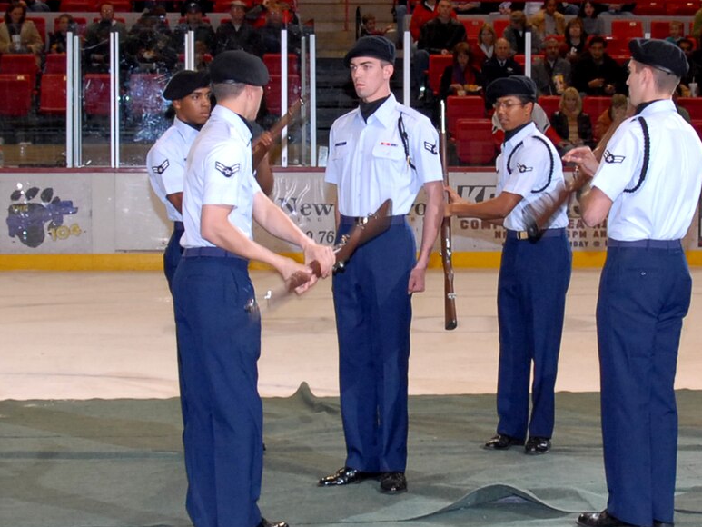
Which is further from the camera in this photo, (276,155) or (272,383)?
(276,155)

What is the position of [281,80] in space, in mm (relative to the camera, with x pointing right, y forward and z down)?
(-650, 14723, -1728)

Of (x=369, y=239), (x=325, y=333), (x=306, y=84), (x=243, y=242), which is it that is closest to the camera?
(x=243, y=242)

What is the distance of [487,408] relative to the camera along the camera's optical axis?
7865 millimetres

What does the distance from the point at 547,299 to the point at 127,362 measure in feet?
11.9

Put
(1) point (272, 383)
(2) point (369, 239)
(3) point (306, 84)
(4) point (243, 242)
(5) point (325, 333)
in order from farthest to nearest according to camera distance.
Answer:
(3) point (306, 84) → (5) point (325, 333) → (1) point (272, 383) → (2) point (369, 239) → (4) point (243, 242)

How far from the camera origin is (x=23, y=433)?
726 cm

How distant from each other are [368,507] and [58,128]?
9743mm

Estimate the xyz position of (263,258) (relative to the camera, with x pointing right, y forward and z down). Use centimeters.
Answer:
(-28, 494, -2)

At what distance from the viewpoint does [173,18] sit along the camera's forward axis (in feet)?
48.4

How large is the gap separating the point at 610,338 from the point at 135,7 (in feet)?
42.5

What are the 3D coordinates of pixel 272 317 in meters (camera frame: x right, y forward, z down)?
(-0.58, 11.53, 0.40)

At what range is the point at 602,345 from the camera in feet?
17.5

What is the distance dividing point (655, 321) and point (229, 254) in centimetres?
146

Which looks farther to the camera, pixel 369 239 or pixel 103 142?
pixel 103 142

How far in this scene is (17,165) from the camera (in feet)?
49.2

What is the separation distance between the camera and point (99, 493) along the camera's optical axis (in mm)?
6051

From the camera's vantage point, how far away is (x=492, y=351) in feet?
32.7

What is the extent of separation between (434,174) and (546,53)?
1046 centimetres

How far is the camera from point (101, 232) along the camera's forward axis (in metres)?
15.3

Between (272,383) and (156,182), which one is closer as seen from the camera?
(156,182)

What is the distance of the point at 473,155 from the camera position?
1556 centimetres

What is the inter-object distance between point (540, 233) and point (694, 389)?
7.46ft
